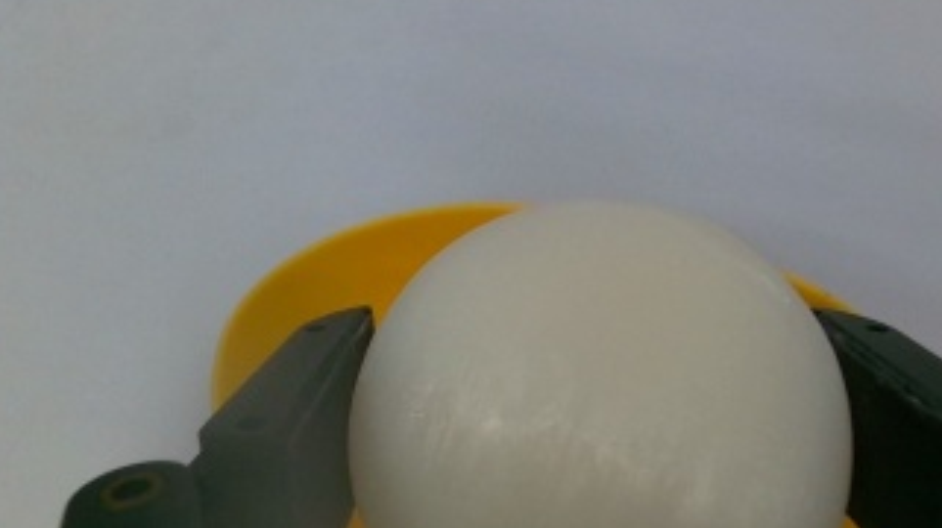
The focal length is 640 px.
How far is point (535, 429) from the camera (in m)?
0.07
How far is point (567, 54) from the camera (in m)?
0.20
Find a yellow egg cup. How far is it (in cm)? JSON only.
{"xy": [297, 321], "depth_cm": 10.8}
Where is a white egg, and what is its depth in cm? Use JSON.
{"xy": [597, 426], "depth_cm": 7.0}
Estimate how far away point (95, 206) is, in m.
0.19
